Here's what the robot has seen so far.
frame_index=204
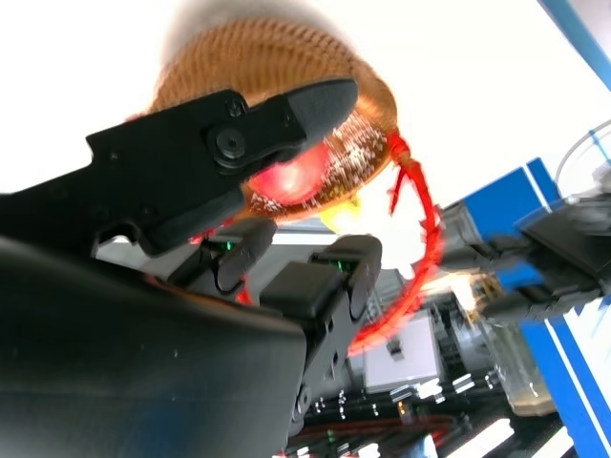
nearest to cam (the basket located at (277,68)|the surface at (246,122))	surface at (246,122)
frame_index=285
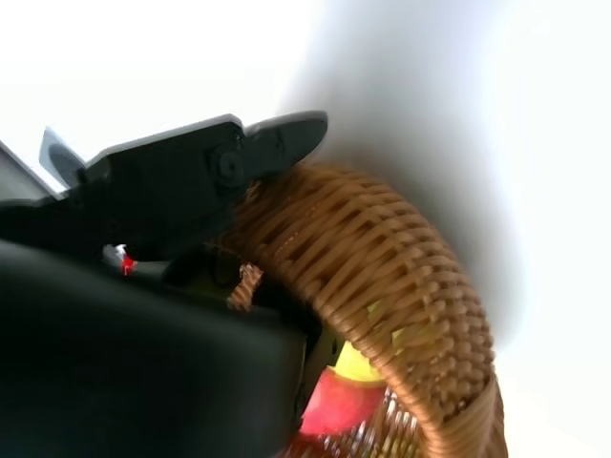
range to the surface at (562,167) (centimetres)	13.4
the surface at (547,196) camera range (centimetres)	14.4
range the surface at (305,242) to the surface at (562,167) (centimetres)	9.7
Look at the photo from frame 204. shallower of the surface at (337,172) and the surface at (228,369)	surface at (228,369)
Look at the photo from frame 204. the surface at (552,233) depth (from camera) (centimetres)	33.7
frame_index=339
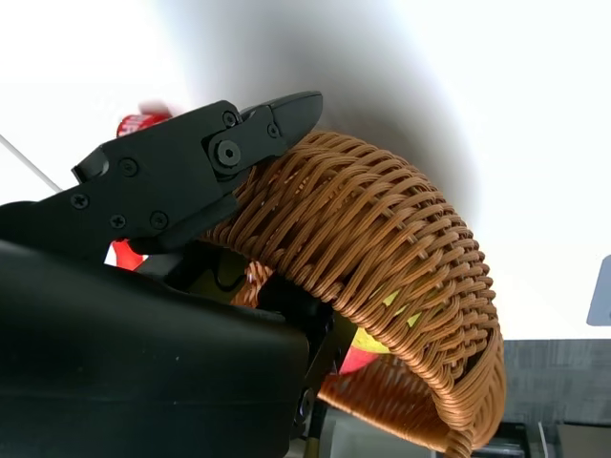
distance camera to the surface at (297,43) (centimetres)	17.9
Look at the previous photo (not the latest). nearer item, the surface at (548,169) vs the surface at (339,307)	surface at (339,307)
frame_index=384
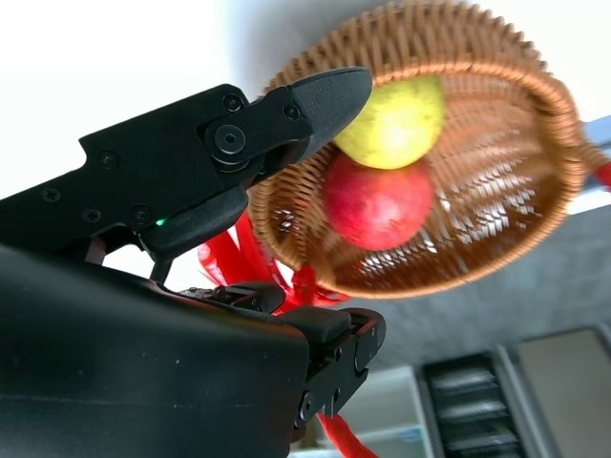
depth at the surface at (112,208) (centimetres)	7.0
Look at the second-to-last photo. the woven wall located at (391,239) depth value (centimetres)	11.5
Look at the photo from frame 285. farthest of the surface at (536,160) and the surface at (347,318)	surface at (536,160)
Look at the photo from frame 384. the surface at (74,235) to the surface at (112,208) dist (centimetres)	0.8
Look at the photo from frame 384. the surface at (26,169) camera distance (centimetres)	28.4
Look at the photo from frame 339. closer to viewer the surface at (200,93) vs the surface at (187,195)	surface at (187,195)
